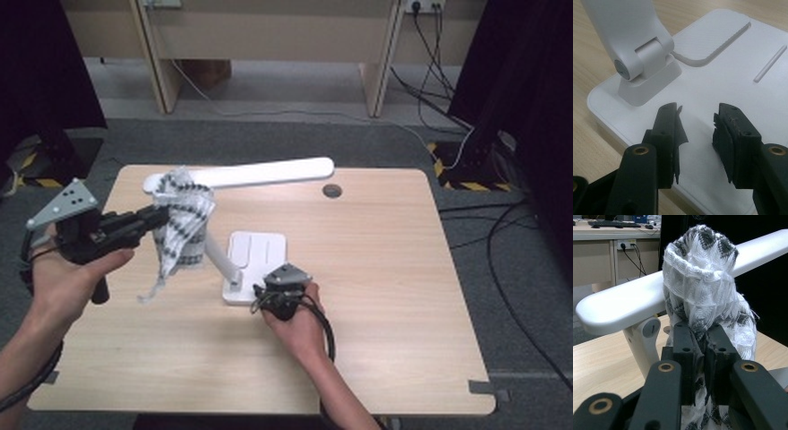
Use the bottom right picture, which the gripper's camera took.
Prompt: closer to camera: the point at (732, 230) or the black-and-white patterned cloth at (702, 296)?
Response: The black-and-white patterned cloth at (702, 296).

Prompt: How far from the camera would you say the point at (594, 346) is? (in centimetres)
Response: I'd say 52.0 centimetres.

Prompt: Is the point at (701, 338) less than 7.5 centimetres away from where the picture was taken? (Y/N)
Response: N

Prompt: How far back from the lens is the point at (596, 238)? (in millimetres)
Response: I'd say 1451 millimetres.

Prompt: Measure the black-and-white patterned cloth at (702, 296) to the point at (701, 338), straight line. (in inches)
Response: About 0.8 inches apart.

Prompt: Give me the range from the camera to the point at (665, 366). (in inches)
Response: It's roughly 2.8 inches from the lens.

